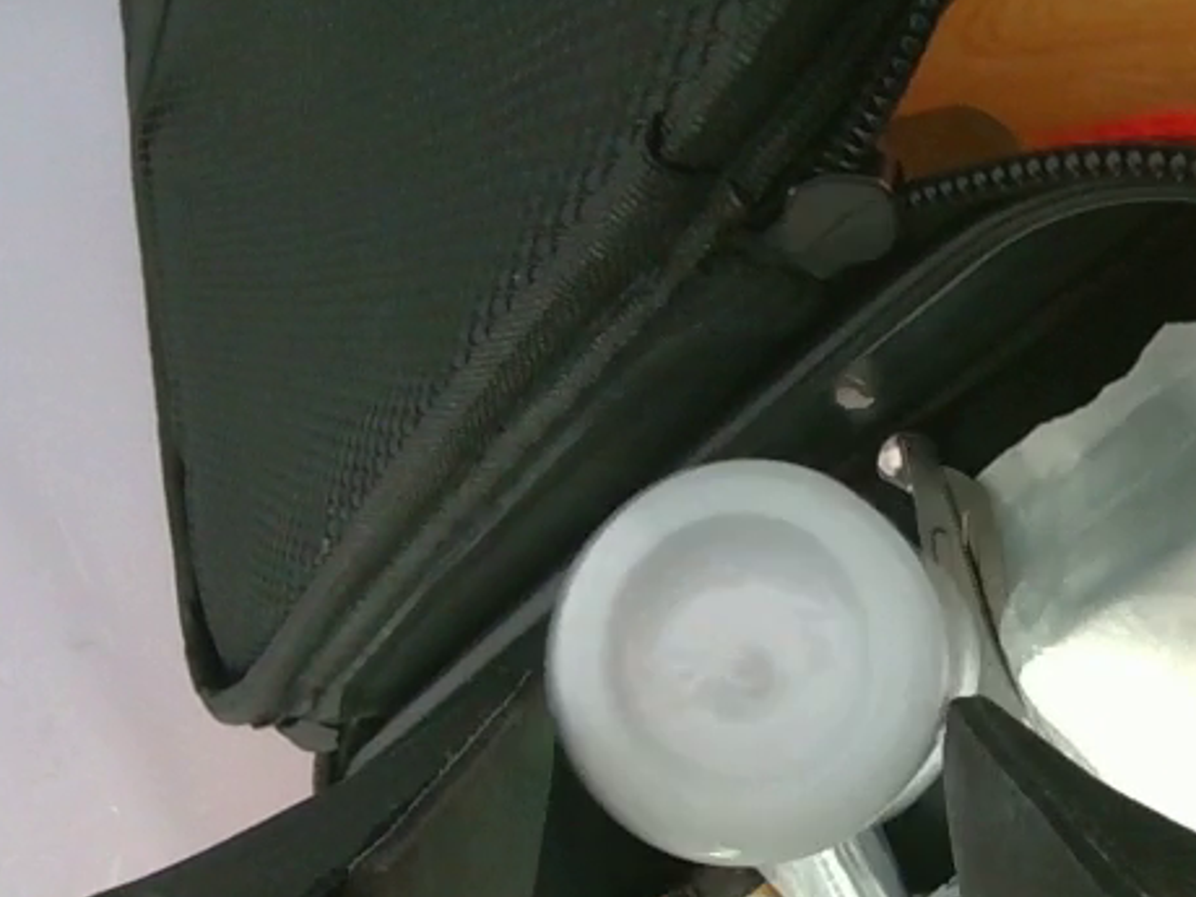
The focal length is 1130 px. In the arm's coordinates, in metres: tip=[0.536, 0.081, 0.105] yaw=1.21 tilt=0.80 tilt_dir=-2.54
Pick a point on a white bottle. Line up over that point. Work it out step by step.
White bottle: at (757, 674)
Where the gripper would land: (745, 702)
Gap right in the picture ≈ 0.009 m
Gap up in the picture ≈ 0.012 m
Picture right, in the arm's axes = (cos(yaw), sin(yaw)) = (cos(1.21), sin(1.21)) = (0.353, 0.936)
Picture up, in the arm's axes = (-sin(yaw), cos(yaw)) = (-0.936, 0.353)
Move = gap right × picture right + gap up × picture up = 0.009 × (0.353, 0.936) + 0.012 × (-0.936, 0.353) = (-0.008, 0.013) m
Target = tip + move = (0.536, 0.081) + (-0.008, 0.013) = (0.528, 0.094) m
Length of the move = √((-0.008)² + 0.013²) = 0.015 m
Lined up already (within 0.02 m)? 0.015 < 0.02, so yes
